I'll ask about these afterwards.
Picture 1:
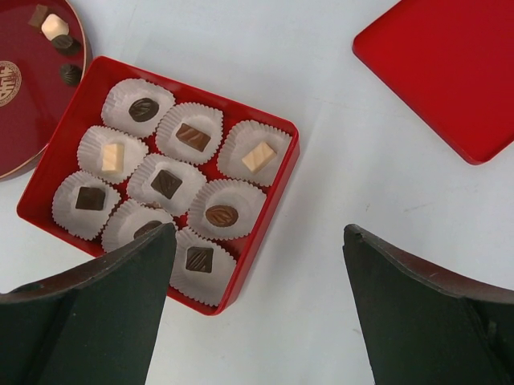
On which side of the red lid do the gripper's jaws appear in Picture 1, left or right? right
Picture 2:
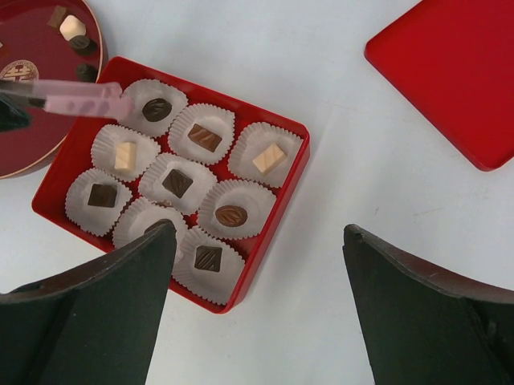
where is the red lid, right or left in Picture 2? right
